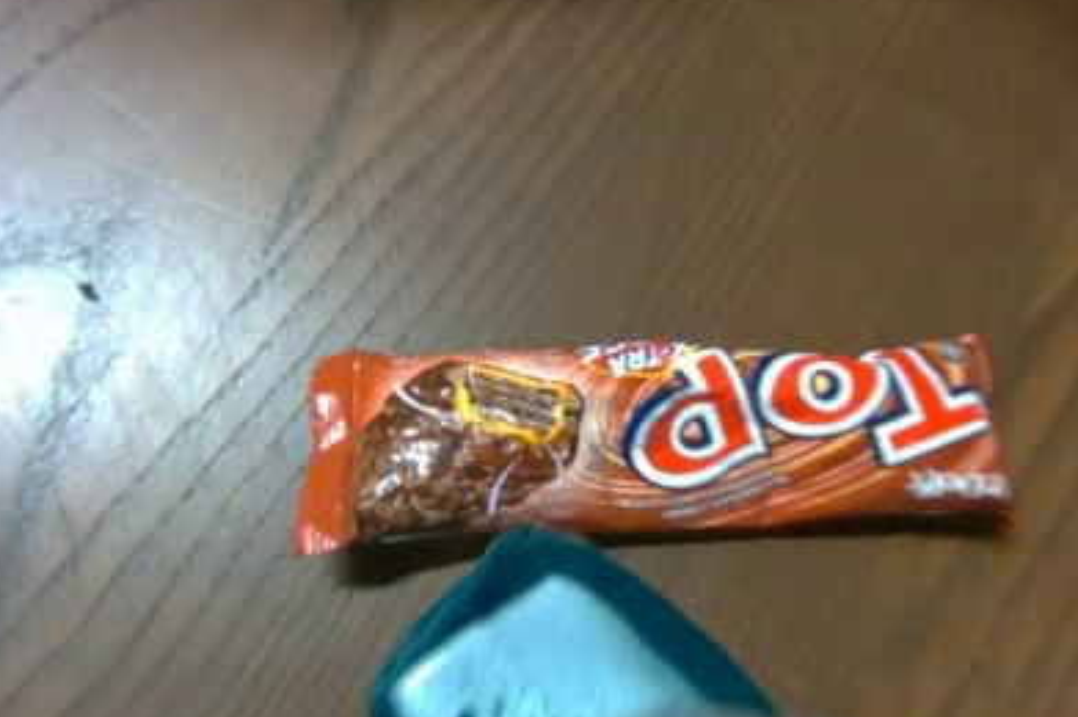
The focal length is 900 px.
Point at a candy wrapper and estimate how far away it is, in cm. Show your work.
Position in the image: (635, 437)
Edges: (316, 453), (990, 418)
Span in the image = sqrt((990 - 316)^2 + (453 - 418)^2) = 675 px
Physical span: about 16.1 cm
Depth = focal length * physical span / span in the image = 900 * 16.1 / 675 = 21.5 cm
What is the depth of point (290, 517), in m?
0.207
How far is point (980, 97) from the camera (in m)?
0.263
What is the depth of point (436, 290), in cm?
22.4
